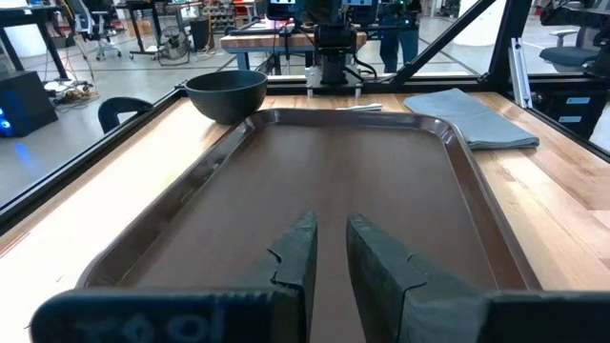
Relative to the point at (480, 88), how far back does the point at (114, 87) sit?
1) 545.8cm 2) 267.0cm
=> 2)
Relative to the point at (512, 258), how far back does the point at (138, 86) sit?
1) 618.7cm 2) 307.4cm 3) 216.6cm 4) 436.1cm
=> 2)
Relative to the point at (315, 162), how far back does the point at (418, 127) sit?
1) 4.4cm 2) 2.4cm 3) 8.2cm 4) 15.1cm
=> 3)
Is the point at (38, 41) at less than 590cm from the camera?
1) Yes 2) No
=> 1)
